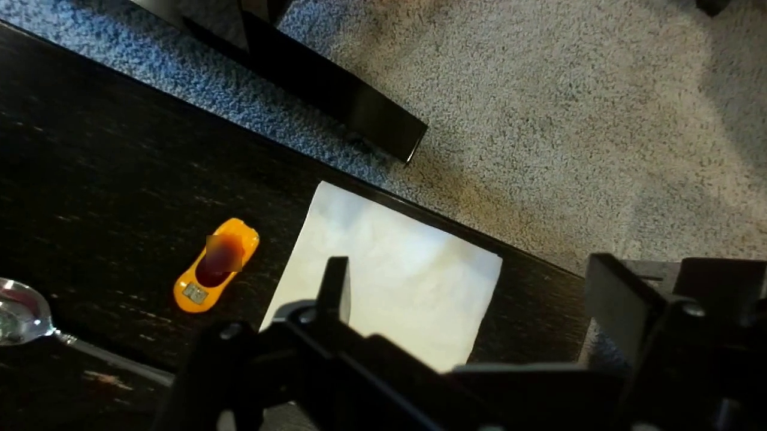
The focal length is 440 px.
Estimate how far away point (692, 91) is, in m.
0.914
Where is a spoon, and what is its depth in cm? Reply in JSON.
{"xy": [25, 310], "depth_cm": 28.6}
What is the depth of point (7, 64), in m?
0.304
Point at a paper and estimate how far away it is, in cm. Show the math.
Position in the image: (422, 274)
Edges: (291, 254), (477, 330)
Span in pixels = √((477 - 291)² + (330 - 254)²) = 201 px
Real span ≈ 16.3 cm
Depth = focal length × real span / span in pixels = 440 × 16.3 / 201 = 35.7 cm
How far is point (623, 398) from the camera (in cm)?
7.7
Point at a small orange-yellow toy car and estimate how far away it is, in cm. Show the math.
Position in the image: (232, 241)
Edges: (181, 308), (246, 225)
Span in pixels = √((246 - 181)² + (308 - 225)²) = 105 px
Real span ≈ 7.5 cm
Depth = focal length × real span / span in pixels = 440 × 7.5 / 105 = 31.4 cm
